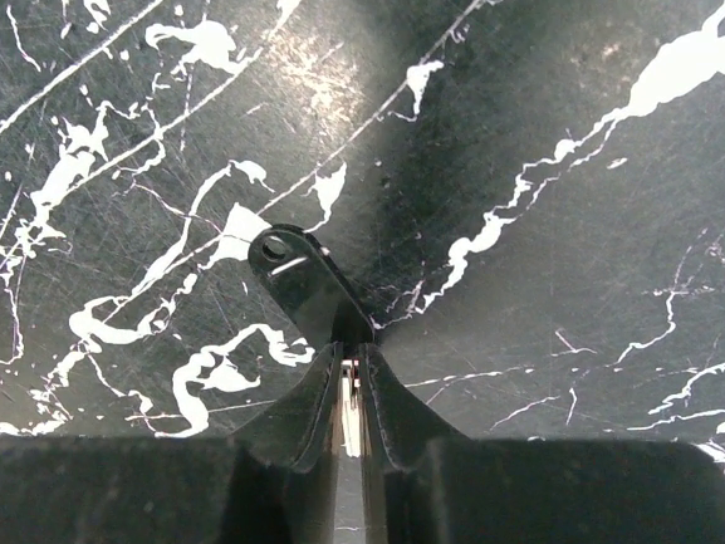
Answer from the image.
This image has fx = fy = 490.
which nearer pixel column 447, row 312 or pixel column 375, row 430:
pixel column 375, row 430
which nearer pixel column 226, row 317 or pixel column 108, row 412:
pixel column 226, row 317
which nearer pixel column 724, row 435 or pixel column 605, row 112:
pixel column 605, row 112
